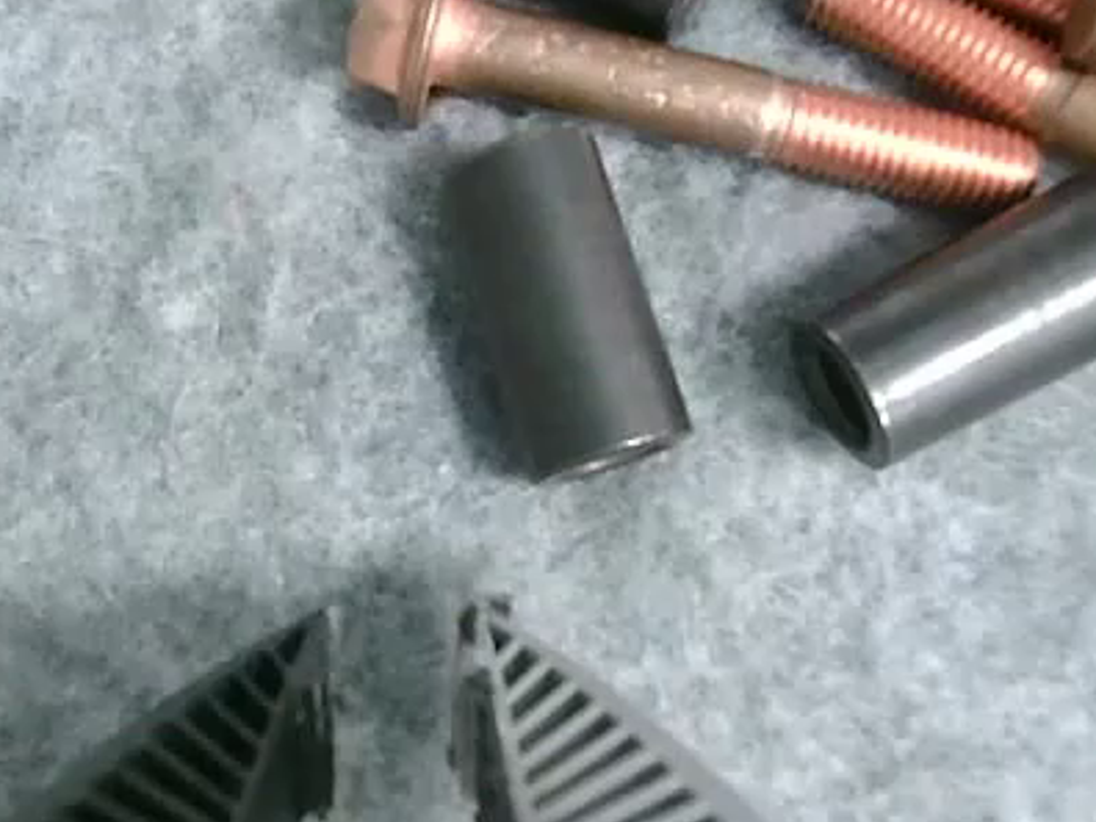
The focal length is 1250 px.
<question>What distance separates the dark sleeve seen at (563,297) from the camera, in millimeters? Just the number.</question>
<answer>125</answer>
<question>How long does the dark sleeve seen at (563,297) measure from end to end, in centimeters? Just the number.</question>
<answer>3</answer>
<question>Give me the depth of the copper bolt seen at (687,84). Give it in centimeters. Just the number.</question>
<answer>13</answer>
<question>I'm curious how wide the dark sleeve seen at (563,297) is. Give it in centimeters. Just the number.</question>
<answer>2</answer>
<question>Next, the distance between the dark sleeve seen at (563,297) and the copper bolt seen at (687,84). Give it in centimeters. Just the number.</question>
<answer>3</answer>
